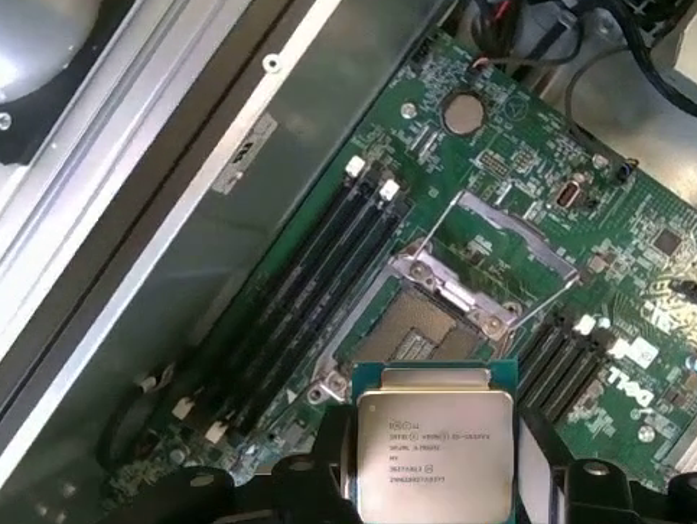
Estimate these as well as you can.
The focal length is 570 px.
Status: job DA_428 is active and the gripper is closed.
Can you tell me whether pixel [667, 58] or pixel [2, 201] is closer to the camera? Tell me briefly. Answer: That's pixel [667, 58].
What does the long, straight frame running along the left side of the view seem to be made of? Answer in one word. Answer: Metal
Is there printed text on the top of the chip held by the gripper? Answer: Yes, there is.
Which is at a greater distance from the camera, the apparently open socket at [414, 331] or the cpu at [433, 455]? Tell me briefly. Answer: The apparently open socket is further away.
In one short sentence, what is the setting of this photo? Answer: It is the inside of an open computer case with a green circuit board.
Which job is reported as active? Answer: DA_428
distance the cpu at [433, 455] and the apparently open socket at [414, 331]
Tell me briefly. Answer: 6 in or so.
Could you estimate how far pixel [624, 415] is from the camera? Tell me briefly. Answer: I'd estimate 11 in.
